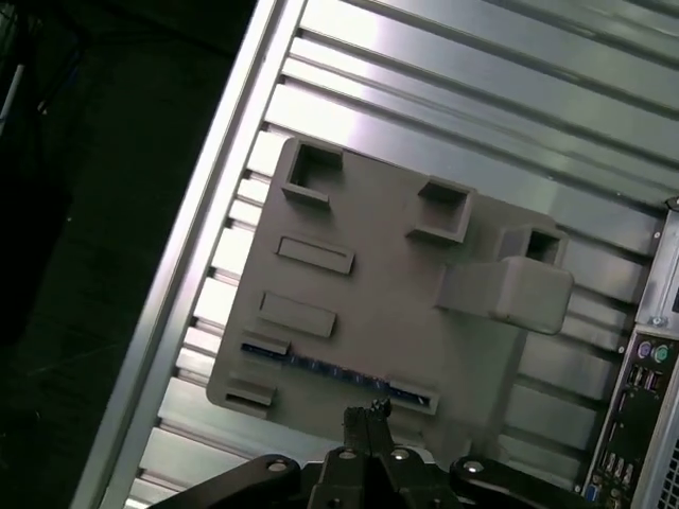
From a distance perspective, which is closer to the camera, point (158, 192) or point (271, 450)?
point (271, 450)

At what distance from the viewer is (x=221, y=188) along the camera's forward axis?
321mm

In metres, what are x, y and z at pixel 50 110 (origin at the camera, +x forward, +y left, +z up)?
(1.157, 0.807, 0.414)

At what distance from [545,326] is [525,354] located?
0.163 meters

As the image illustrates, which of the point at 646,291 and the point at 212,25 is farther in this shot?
the point at 212,25

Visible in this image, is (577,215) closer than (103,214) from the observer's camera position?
Yes

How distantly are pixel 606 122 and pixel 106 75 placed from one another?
126.7cm

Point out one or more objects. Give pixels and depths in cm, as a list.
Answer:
- grey holder block (393,286): 31.3 cm
- ram stick (333,374): 29.2 cm

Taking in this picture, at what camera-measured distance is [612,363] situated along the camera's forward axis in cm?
32.3

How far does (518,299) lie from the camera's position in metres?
0.175

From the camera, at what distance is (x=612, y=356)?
12.75 inches

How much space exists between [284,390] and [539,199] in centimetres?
24.4

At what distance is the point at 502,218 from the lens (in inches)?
12.55

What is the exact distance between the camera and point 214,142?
32.2 centimetres

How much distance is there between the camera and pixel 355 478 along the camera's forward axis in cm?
9.8

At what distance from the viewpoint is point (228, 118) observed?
1.059 ft

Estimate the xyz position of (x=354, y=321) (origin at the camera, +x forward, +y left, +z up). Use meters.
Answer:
(0.311, -0.011, -0.046)

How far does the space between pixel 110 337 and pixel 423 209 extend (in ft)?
3.570
